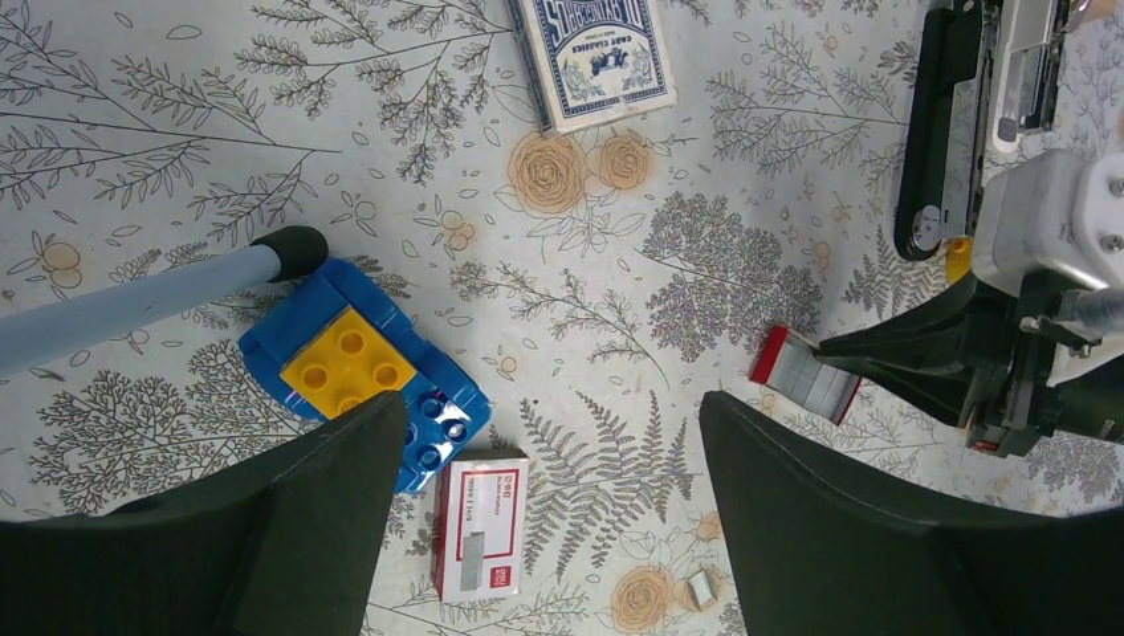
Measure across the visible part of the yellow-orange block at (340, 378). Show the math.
Actual span: about 3.2 cm
Edges: (314, 405), (383, 336)
Apparent span = sqrt((383 - 314)^2 + (405 - 336)^2) = 98 px
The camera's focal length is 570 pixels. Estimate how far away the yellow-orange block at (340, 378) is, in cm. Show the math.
Depth = focal length * actual span / apparent span = 570 * 3.2 / 98 = 18.6 cm
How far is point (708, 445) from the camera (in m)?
0.143
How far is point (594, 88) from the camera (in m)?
0.252
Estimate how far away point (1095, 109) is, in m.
0.425
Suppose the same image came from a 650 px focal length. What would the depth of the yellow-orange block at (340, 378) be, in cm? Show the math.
Depth = focal length * actual span / apparent span = 650 * 3.2 / 98 = 21.2 cm
